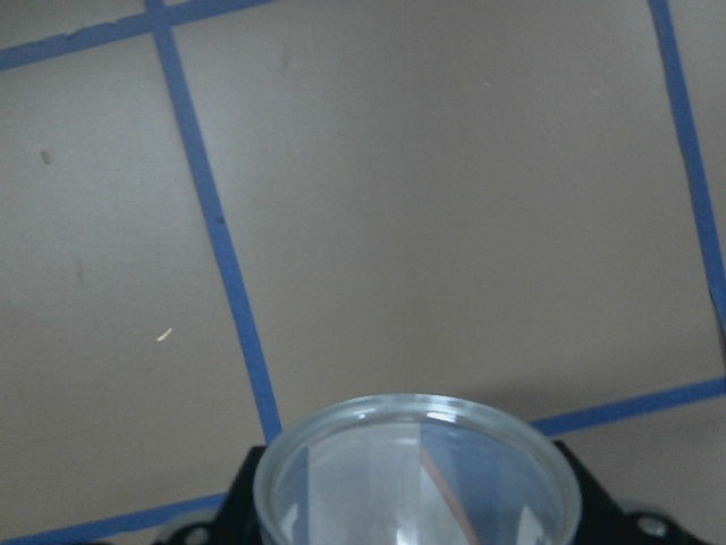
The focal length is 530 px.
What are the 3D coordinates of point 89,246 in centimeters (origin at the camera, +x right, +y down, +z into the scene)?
(-13.7, -1.4, 26.2)

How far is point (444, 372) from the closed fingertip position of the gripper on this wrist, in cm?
11.1

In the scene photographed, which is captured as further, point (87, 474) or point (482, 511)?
point (87, 474)

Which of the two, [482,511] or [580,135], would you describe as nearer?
[482,511]

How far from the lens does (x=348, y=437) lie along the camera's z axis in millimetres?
161

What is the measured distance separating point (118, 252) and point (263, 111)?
100 millimetres

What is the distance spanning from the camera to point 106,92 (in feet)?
0.841

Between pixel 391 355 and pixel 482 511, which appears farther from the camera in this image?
pixel 391 355

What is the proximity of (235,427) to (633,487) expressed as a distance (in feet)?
0.685

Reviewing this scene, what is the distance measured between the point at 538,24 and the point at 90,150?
22.7 centimetres

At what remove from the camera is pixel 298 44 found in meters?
0.255

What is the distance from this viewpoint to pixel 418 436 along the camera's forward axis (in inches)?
6.33

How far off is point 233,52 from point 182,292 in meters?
0.120

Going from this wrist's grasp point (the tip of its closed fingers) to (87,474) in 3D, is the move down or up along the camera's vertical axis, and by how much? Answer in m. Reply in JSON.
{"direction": "down", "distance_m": 0.045}

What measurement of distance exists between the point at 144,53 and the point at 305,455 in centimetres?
20.9

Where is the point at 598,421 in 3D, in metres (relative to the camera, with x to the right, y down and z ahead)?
(0.120, 0.076, 0.271)

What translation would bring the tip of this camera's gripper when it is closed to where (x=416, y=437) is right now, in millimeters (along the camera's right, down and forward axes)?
(4, -8, 0)

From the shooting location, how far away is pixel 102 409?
268 mm

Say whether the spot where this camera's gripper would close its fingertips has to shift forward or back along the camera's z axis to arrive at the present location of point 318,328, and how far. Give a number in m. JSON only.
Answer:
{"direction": "forward", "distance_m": 0.105}

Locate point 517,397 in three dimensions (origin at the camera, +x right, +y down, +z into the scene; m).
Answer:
(0.078, 0.063, 0.269)

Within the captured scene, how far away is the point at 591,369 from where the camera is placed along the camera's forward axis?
26.8 cm

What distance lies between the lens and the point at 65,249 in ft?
0.859

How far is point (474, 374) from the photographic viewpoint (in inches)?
10.56

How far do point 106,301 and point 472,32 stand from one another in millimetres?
224

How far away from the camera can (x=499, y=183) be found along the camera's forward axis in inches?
10.28
